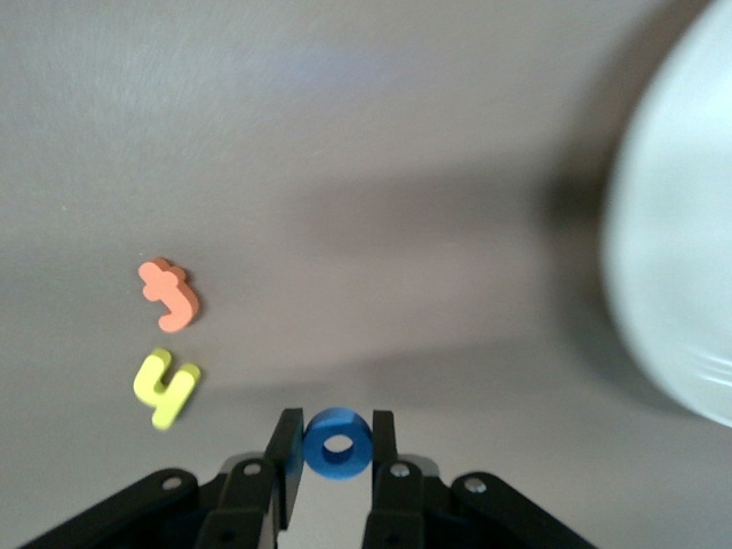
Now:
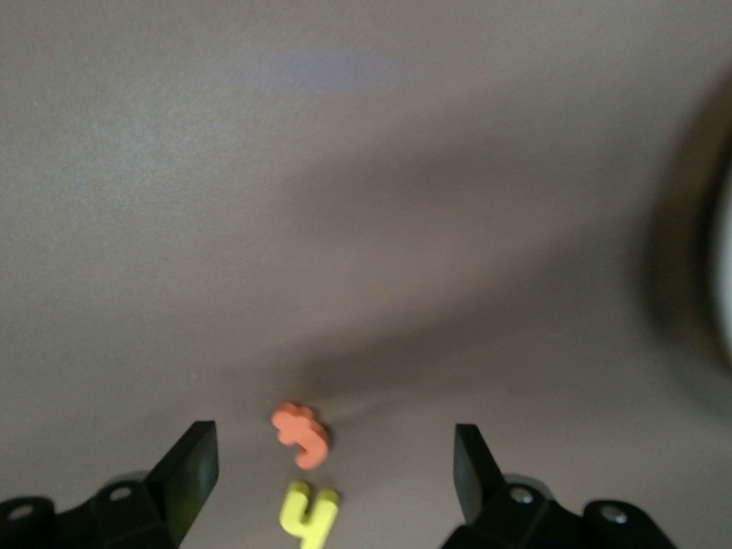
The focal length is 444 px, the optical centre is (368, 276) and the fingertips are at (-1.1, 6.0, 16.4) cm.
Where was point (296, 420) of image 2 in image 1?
[164, 274]
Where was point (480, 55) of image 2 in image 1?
out of view
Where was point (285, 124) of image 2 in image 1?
out of view
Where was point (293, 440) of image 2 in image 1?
[158, 297]
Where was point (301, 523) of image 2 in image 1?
[155, 391]
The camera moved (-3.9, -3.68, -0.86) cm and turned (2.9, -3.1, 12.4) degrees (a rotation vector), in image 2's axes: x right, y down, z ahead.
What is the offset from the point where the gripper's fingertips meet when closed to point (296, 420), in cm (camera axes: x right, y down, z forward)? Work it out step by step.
Same point in image 1: (164, 274)
Lens distortion: small
Corrected for the turn = (164, 274) rotated by (-2.9, 3.1, -12.4) degrees = (198, 337)
Shift in x = 198 - 296 = -98 px
Pixels from centre = 198 - 368 = -170 px
Depth = (focal length * move right - pixels from centre * move ahead) / shift = (444 * (-3.9) - (-170) * (-0.86)) / (-98) = (-1731.6 - 146.2) / (-98) = -1877.8 / (-98) = 19.2 cm
Right of the camera = (x - centre x) * depth / focal length = (296 - 368) * 19.2 / 444 = -3.1 cm
Down from the camera = (y - centre y) * depth / focal length = (420 - 276) * 19.2 / 444 = 6.2 cm
From the fingertips = (right, down, depth) - fingertips = (-3.1, 6.2, 19.2) - (-1.1, 6.0, 16.4) = (-2.0, 0.2, 2.8) cm
Is that point where the fingertips would close? no
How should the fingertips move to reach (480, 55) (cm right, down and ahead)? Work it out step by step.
Same point in image 1: out of view, so can't triangulate
Depth by eye ~ 16.1 cm
Right of the camera = (x - centre x) * depth / focal length = (480 - 368) * 16.1 / 444 = 4.1 cm
Down from the camera = (y - centre y) * depth / focal length = (55 - 276) * 16.1 / 444 = -8.0 cm
From the fingertips = (right, down, depth) - fingertips = (4.1, -8.0, 16.1) - (-1.1, 6.0, 16.4) = (5.2, -14.0, -0.3) cm
Is that point where the fingertips would close? no
